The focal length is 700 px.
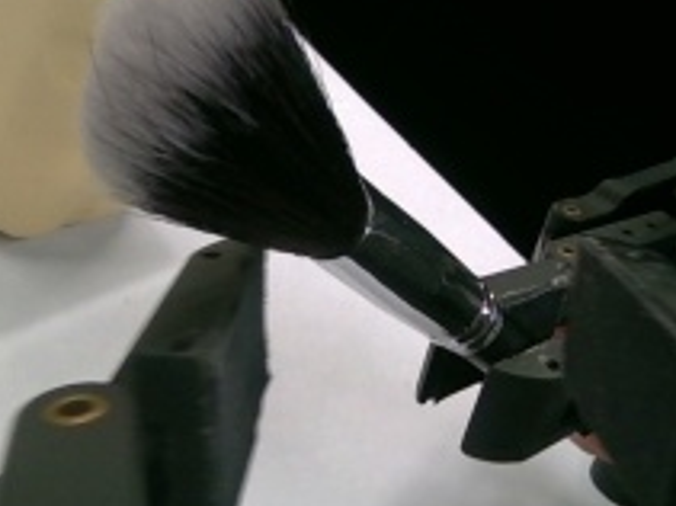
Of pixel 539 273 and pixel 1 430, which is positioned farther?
pixel 1 430

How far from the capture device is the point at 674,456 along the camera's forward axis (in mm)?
76

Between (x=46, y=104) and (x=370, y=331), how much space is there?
18.4 cm

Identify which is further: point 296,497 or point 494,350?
point 296,497

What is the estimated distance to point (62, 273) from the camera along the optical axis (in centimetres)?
25.3

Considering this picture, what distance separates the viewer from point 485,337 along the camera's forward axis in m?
0.126

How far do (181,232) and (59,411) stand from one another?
9.41 inches

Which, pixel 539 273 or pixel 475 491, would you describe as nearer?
pixel 539 273

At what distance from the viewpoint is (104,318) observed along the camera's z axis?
25.0 centimetres

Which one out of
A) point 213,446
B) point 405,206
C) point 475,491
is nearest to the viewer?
point 213,446

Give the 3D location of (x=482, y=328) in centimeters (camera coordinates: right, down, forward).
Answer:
(2.6, 1.4, 12.4)

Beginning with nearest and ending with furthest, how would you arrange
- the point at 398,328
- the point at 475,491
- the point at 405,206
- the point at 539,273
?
the point at 539,273 < the point at 475,491 < the point at 398,328 < the point at 405,206

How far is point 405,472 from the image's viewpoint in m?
0.286

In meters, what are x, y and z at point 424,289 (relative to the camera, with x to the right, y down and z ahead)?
(0.013, 0.005, 0.102)

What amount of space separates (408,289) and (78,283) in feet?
0.611

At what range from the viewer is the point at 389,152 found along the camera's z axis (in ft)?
1.560

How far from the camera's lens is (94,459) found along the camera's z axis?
63 millimetres

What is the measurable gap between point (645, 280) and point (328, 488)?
0.639ft

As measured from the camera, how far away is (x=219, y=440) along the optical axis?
0.075 m

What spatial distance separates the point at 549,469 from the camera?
347 mm

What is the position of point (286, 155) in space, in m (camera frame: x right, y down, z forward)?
(-0.005, -0.010, 0.073)
